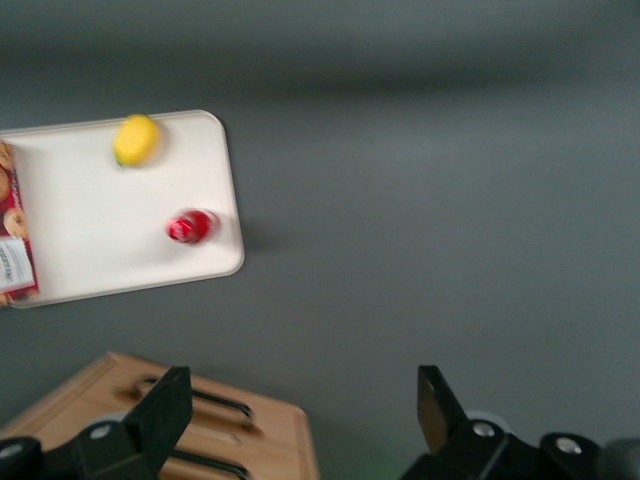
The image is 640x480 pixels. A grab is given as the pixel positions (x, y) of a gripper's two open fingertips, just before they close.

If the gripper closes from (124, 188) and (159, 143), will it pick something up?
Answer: No

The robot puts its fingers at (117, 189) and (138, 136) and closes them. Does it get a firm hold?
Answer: No

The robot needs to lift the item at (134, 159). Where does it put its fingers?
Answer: [[122, 166], [156, 120]]

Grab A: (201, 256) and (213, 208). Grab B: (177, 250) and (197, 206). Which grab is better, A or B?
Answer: B

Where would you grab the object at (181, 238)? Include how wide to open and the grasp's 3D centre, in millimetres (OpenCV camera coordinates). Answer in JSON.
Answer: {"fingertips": [[183, 249], [192, 207]], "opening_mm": 64, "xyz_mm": [-203, -18, 572]}

